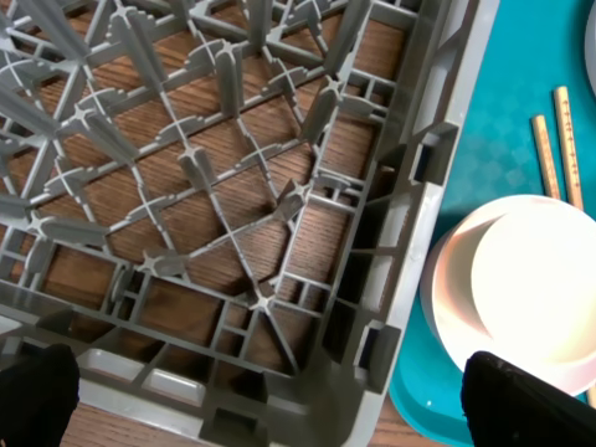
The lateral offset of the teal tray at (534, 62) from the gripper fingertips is 0.192 m right.
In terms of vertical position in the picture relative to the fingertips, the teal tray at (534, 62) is further up.
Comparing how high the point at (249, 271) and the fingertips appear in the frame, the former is higher.
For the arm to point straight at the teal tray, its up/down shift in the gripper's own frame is 0.050 m up.
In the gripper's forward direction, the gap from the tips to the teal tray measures 0.244 m.
